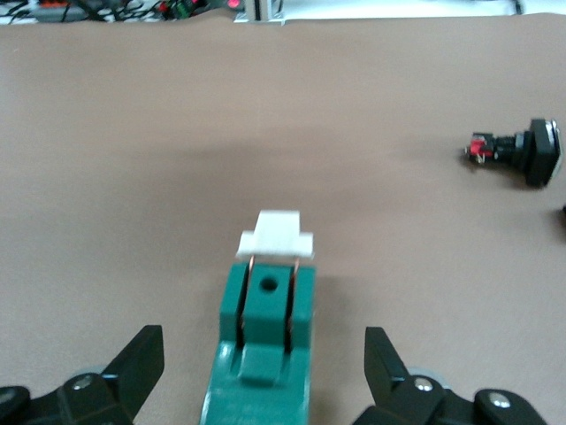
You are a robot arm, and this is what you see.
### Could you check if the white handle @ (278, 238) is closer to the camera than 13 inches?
Yes

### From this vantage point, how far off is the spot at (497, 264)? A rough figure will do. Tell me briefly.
9 inches.

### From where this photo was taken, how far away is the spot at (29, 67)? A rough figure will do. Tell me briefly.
Maybe 18 inches.

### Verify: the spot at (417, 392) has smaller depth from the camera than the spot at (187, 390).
Yes

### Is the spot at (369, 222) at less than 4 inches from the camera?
No

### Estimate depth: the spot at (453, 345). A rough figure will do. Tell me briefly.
About 7 inches.

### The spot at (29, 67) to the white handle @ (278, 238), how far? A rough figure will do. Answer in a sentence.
My estimate is 19 inches.

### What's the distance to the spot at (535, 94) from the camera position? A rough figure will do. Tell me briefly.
Around 15 inches.

